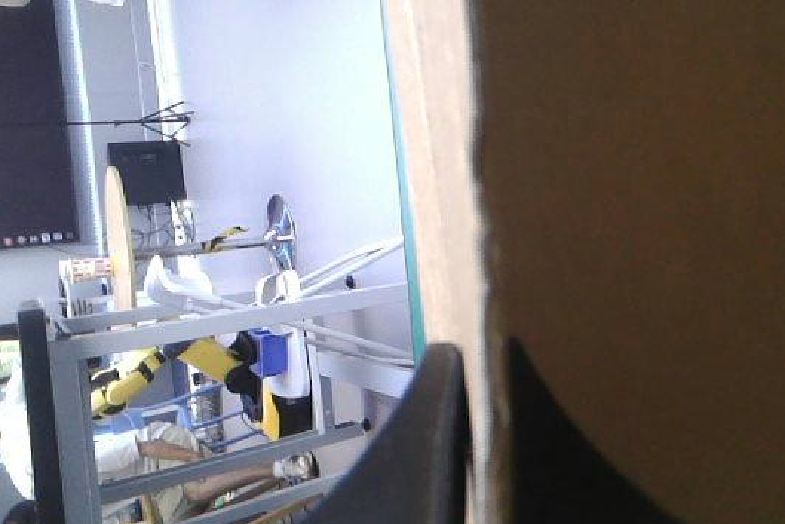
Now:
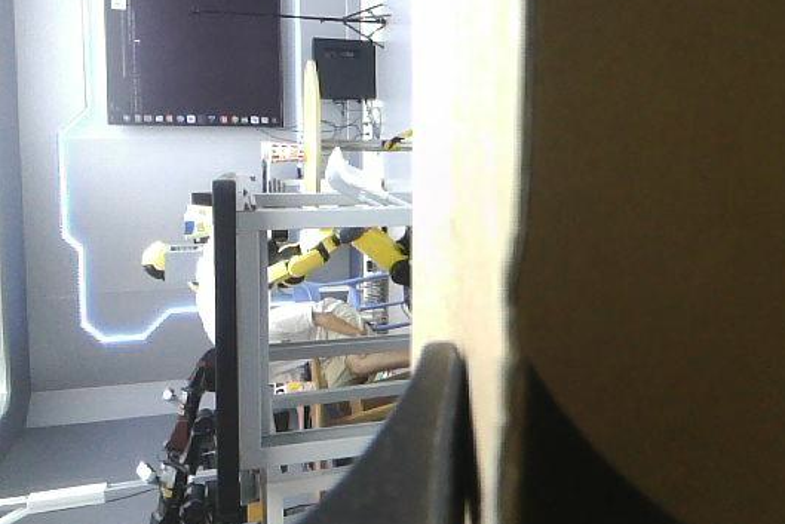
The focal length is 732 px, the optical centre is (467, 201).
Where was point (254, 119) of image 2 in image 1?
[45, 237]
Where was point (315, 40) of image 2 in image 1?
[110, 146]
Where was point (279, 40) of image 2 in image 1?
[68, 149]
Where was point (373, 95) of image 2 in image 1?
[183, 196]
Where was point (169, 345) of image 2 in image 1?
out of view
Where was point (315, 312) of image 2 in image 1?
[140, 441]
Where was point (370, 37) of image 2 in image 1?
[173, 137]
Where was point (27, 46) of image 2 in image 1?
out of view
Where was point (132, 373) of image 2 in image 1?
out of view
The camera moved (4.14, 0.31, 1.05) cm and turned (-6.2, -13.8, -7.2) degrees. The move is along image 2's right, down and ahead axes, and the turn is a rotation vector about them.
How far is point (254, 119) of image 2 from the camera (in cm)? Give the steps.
Match in image 1: (45, 237)
Lens distortion: small
With the camera's turn undone = (45, 237) rotated by (6.2, 13.8, 7.2) degrees = (257, 120)
Disparity in x = 257 - 254 = 3 px, too small to triangulate
Estimated depth ≈ 516.6 cm
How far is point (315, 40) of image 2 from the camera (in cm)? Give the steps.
Match in image 1: (110, 146)
Lens distortion: small
With the camera's turn undone = (110, 146) rotated by (6.2, 13.8, 7.2) degrees = (318, 42)
Disparity in x = 318 - 315 = 3 px, too small to triangulate
Estimated depth ≈ 528.5 cm
